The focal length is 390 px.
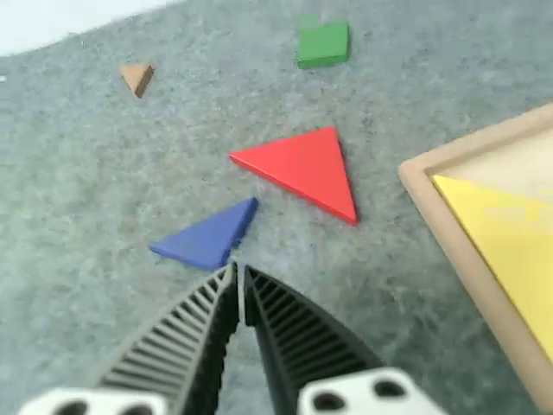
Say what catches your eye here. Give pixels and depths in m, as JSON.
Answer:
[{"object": "violet-blue triangle", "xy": [208, 236], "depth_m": 0.223}, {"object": "red triangle", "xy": [302, 169], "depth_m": 0.225}]

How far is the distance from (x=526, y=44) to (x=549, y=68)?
0.025m

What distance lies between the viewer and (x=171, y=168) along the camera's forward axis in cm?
27.3

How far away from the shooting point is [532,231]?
16.7 cm

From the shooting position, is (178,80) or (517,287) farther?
(178,80)

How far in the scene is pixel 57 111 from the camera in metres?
0.358

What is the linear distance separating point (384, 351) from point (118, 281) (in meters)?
0.155

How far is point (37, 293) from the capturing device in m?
0.247

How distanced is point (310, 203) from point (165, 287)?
9.5 centimetres

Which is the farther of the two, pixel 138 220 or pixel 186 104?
pixel 186 104

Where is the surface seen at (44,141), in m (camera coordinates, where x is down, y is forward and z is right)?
(-0.059, 0.338, -0.199)

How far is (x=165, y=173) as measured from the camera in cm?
27.1

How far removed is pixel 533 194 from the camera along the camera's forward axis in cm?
18.3

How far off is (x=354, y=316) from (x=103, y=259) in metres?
0.160

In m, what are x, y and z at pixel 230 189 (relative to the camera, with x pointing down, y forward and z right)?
(-0.013, 0.246, -0.028)

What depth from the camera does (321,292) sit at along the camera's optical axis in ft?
0.627

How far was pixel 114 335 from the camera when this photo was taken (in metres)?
0.215

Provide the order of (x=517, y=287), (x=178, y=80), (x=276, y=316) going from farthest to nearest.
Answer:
(x=178, y=80)
(x=517, y=287)
(x=276, y=316)
